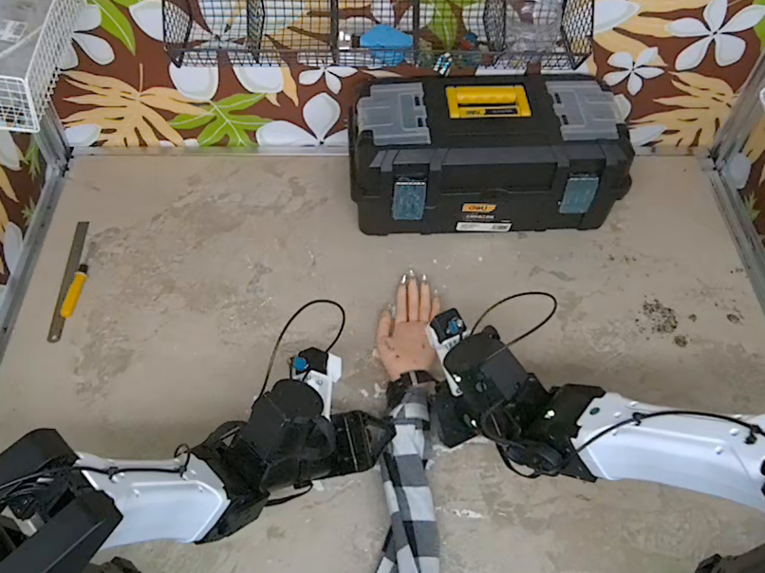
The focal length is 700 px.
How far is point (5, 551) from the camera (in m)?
0.465
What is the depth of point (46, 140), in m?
1.220
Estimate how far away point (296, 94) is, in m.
1.184
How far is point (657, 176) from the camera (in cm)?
124.1
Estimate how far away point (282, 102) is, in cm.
119.5
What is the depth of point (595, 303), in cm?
104.3
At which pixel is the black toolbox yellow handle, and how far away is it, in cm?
(428, 153), 98.5 cm
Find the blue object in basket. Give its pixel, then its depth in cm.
(381, 40), 96.1 cm
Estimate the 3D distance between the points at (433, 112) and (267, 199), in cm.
32.7
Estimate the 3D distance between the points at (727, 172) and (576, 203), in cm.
42.9
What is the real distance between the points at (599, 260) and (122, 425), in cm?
74.0
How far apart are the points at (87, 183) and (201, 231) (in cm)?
24.0
